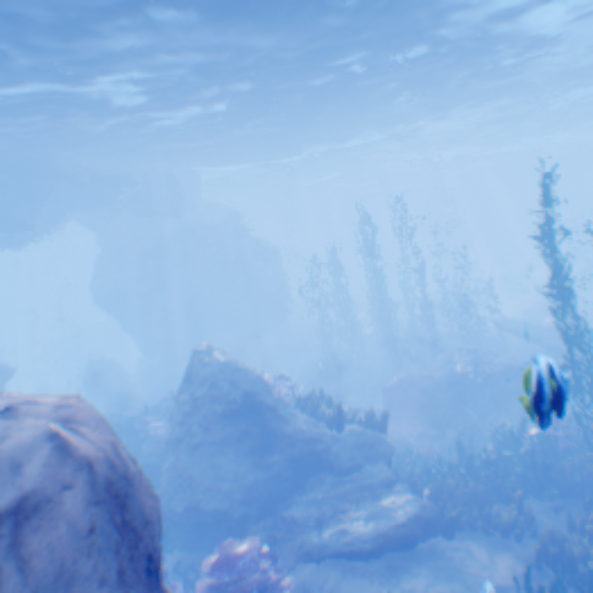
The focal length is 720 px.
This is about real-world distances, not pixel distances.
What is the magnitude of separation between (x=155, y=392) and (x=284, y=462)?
24.5 meters

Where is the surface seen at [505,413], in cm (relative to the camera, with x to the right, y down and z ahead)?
(648, 337, 2305)

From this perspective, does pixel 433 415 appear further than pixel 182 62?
Yes

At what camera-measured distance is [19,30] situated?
16339 millimetres

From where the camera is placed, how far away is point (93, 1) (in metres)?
15.3

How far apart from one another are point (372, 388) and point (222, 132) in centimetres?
1347

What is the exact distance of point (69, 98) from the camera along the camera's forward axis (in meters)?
22.8

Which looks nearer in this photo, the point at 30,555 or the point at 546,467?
the point at 30,555

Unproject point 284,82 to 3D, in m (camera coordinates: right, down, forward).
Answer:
(-0.44, -7.87, 25.43)

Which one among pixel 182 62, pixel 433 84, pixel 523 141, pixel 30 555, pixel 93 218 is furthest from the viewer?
pixel 523 141

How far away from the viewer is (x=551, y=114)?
45.7 m

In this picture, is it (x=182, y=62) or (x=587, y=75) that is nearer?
(x=182, y=62)

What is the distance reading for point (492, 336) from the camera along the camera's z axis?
35.6 meters

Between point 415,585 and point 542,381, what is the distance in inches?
305

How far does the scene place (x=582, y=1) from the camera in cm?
2151

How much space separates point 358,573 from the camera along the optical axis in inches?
514

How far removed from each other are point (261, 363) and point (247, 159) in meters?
12.3

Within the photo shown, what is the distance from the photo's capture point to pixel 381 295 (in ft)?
108

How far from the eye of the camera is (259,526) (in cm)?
1521

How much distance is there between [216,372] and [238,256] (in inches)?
933

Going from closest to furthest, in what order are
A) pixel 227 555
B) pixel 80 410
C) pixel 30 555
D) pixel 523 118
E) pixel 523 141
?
pixel 30 555 < pixel 80 410 < pixel 227 555 < pixel 523 118 < pixel 523 141

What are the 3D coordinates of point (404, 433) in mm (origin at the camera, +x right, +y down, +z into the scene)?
(3306, 3931, 22970)

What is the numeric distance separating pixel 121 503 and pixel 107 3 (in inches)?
507
